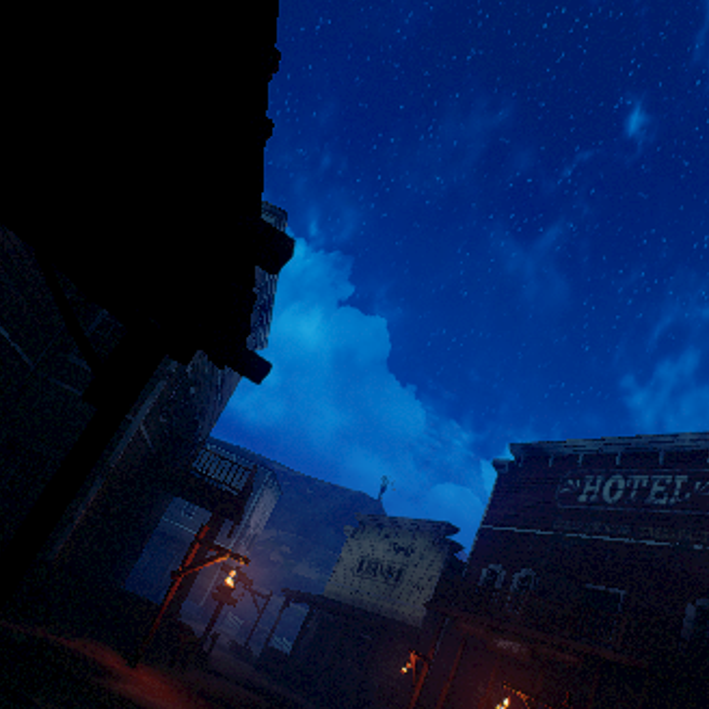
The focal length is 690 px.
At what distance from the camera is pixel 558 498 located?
2781 centimetres

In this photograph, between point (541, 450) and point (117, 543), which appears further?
point (541, 450)

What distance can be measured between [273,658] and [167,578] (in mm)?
16954

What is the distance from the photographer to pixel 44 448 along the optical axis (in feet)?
60.8

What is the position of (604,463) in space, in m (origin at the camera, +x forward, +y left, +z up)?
(26.63, -9.83, -4.24)

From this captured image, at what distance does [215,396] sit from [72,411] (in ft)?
34.4

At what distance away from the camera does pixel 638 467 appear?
25.0 meters

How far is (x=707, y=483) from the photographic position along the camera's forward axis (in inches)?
873

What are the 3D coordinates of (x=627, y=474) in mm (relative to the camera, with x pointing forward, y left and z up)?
(25333, -10256, -4449)

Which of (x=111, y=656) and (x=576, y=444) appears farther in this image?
(x=576, y=444)

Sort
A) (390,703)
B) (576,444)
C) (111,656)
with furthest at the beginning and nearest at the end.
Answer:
(576,444) → (390,703) → (111,656)

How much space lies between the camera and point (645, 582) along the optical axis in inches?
878

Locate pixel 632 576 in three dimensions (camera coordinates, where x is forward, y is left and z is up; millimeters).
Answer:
(22847, -9309, -7341)

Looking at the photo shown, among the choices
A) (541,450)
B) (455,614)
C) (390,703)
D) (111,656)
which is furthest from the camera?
(541,450)

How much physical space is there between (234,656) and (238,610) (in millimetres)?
32509

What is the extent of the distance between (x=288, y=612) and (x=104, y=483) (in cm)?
5248

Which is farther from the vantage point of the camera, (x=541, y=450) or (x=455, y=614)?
(x=541, y=450)

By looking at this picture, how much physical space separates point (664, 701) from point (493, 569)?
958 cm

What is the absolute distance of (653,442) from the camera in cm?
2468

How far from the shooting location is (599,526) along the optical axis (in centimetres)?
2518

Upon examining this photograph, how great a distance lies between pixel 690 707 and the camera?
19.0 meters

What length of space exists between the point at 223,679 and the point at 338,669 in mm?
12761

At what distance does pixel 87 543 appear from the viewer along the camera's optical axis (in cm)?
2000
